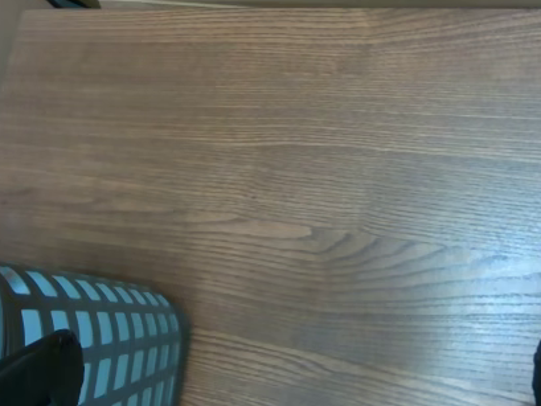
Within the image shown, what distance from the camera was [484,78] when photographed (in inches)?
16.60

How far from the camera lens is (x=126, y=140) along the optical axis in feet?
1.76

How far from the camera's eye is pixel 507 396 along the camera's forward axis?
36.0 centimetres

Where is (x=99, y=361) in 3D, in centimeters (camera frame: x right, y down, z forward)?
(-11.3, 10.6, 29.3)

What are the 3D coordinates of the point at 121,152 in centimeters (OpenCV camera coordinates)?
(-18.0, -6.1, 53.6)

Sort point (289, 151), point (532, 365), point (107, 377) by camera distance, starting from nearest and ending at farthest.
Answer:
point (107, 377) → point (532, 365) → point (289, 151)

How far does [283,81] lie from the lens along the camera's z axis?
49.0 cm

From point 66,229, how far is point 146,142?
143 mm

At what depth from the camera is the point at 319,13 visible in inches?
19.44

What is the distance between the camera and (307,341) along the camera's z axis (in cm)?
42.3

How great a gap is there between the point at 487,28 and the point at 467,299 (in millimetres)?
279

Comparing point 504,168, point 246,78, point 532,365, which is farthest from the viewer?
point 246,78

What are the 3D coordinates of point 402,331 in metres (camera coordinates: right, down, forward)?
(0.126, 0.122, 0.398)

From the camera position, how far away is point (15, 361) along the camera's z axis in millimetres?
77

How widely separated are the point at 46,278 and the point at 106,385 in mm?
85

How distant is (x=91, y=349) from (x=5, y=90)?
1.572 ft

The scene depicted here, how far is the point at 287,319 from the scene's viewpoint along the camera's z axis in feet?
1.42

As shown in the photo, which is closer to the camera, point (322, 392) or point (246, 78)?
point (322, 392)

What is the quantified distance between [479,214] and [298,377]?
0.24 meters

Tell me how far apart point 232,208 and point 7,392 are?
40.5 cm

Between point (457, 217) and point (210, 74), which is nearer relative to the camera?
point (457, 217)

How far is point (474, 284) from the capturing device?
15.23 inches

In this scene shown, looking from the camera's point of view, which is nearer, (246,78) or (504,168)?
(504,168)
